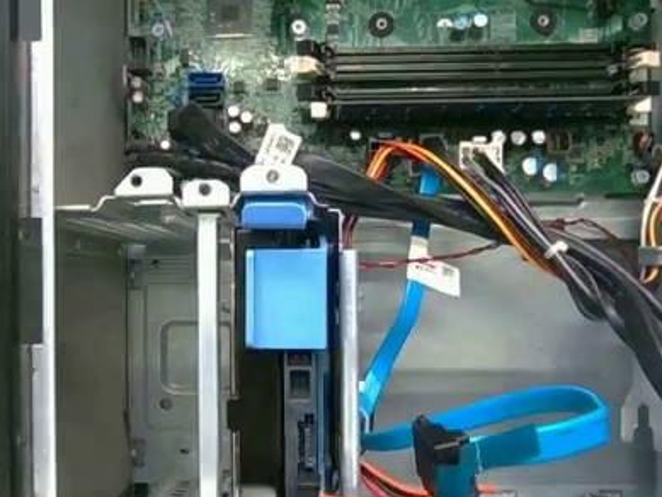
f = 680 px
Which is farther away in this picture, pixel (353, 395) or pixel (596, 348)? Use a full sentence. Comparing pixel (596, 348) and pixel (353, 395), the more distant object is pixel (596, 348).
Please give distance of pixel (245, 87) from pixel (22, 0). Use a full sentence. The distance from pixel (245, 87) to pixel (22, 0) is 15.8 cm.
Estimate the distance between the camera and pixel (245, 87). Use a full sentence. The scene depth at pixel (245, 87) is 31.9 cm.
Check whether pixel (22, 0) lies at a greater depth than pixel (332, 131). True or false? False.
Depth to pixel (370, 220), please. Use a full sentence. The distance from the camera to pixel (370, 220) is 29.4 cm.
Distance, pixel (596, 348) to pixel (589, 193)? Use a full sentence. Taking depth into account, pixel (596, 348) and pixel (589, 193) are 7.6 cm apart.
